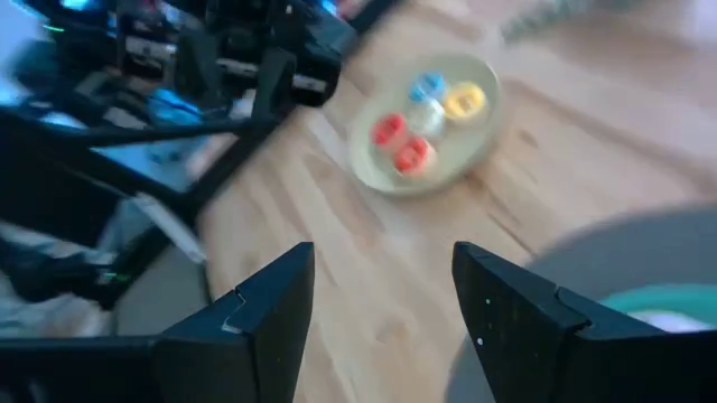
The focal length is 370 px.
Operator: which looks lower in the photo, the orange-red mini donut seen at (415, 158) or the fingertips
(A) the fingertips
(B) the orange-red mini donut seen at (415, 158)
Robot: A
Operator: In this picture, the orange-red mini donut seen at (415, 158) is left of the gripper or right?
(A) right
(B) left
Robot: A
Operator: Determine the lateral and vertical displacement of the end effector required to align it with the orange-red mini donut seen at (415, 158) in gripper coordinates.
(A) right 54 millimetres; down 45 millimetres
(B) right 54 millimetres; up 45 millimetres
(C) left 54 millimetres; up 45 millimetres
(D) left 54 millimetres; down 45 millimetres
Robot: A
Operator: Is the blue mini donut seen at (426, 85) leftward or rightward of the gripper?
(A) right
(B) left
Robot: A
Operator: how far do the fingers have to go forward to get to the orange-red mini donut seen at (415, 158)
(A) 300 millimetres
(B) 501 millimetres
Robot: A
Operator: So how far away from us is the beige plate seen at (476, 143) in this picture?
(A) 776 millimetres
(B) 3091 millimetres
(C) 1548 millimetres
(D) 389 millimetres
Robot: D
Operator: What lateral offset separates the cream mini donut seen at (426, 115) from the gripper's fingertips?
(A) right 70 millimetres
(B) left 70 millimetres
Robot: A
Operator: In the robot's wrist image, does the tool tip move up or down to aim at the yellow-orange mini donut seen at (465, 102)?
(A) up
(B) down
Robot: A
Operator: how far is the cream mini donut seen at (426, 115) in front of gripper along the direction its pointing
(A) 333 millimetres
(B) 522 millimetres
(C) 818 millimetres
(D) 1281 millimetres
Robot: A
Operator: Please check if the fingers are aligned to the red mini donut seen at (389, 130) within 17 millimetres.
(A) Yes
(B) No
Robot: B
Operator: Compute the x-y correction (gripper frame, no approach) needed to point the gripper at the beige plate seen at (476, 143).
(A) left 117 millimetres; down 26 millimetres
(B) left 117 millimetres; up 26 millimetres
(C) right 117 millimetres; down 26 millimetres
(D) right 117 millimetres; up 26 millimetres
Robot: C
